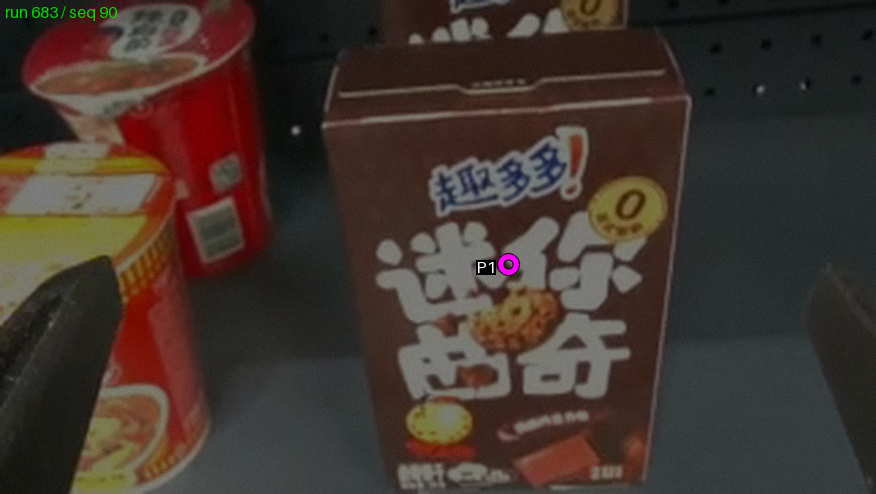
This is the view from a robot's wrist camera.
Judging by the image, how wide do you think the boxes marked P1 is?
Approx. 88 mm
